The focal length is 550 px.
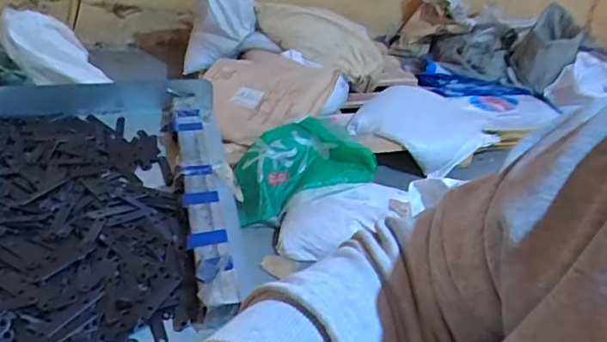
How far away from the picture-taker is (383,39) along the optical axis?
282.5 cm

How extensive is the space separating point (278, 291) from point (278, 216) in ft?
4.793

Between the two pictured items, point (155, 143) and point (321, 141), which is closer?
point (155, 143)

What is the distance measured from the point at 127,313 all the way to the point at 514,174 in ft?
0.920

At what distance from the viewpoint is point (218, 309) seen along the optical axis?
395mm

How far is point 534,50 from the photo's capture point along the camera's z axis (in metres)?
2.559

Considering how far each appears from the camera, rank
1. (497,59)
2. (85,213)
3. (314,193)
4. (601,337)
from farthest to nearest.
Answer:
(497,59), (314,193), (85,213), (601,337)

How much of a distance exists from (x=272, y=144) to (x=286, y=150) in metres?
0.055

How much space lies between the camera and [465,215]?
32.3cm

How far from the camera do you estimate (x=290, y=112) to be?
2.026m

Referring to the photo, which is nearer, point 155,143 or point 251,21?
point 155,143

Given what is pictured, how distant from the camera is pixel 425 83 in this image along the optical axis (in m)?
2.619

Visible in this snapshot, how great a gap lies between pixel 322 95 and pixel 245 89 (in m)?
0.299

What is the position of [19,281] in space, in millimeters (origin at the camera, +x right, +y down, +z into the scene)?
(-215, 83, 414)

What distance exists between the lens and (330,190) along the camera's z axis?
1.778 metres

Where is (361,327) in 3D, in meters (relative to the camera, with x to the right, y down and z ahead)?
(0.032, 0.087, 0.304)

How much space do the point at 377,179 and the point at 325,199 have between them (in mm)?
243

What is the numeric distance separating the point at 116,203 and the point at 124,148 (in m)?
0.106

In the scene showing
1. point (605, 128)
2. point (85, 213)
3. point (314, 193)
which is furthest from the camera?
point (314, 193)

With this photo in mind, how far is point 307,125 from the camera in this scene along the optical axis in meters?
1.935

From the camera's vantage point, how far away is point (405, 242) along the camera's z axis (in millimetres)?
345

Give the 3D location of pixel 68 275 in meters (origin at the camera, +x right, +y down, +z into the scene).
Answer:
(-0.181, 0.081, 0.423)

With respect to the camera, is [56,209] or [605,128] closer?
[605,128]
